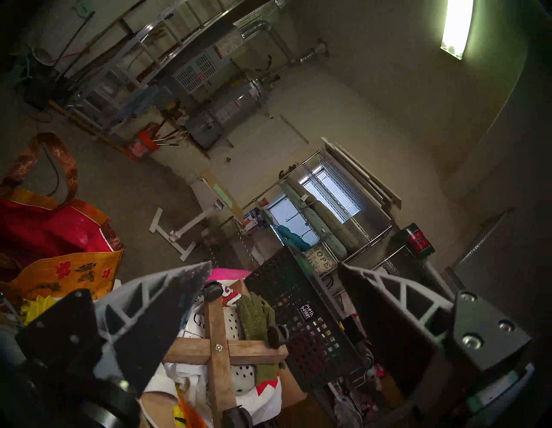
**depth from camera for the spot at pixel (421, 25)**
Around 1.54 m.

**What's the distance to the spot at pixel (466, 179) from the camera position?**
Around 1.88 m.

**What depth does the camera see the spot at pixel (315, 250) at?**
Around 2.24 m.

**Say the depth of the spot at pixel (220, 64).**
Around 2.63 m.

